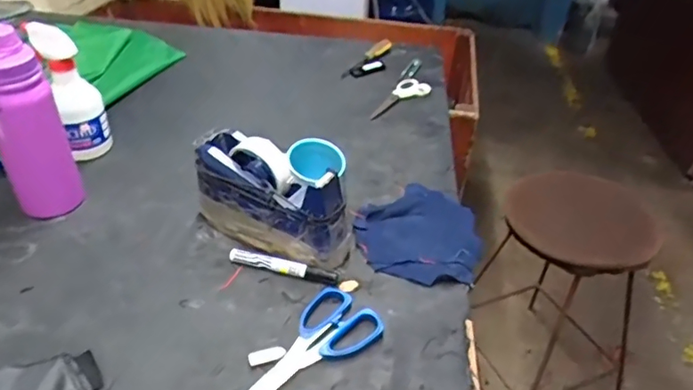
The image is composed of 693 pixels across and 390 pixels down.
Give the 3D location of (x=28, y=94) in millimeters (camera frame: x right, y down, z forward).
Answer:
(-363, -114, 611)

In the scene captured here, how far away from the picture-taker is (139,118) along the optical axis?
92.4cm

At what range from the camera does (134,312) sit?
584mm

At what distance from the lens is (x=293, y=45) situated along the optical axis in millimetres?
1150

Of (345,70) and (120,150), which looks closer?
(120,150)

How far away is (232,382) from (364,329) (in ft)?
0.478

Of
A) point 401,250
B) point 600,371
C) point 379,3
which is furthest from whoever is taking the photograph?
point 379,3

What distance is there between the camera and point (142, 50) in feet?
3.425

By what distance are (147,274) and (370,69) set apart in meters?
0.652

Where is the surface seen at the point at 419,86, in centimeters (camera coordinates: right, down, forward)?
(13.7, -20.4, 101.2)

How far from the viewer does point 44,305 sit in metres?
0.584

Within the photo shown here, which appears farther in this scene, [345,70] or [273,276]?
[345,70]

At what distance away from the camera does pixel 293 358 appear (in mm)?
538

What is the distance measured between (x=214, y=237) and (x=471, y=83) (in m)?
1.077

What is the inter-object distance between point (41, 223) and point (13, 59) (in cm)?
20.6

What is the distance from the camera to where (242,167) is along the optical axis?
63.9 centimetres

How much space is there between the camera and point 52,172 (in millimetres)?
667

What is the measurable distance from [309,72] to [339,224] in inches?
19.30

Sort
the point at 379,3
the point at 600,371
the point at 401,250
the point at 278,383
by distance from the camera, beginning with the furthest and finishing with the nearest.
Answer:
the point at 379,3 > the point at 600,371 > the point at 401,250 > the point at 278,383

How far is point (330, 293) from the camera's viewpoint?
607 mm

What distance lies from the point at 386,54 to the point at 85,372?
2.813 feet

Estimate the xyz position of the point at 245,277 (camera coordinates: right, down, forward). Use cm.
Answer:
(-12.0, 9.8, 63.6)

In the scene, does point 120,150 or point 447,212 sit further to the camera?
point 120,150
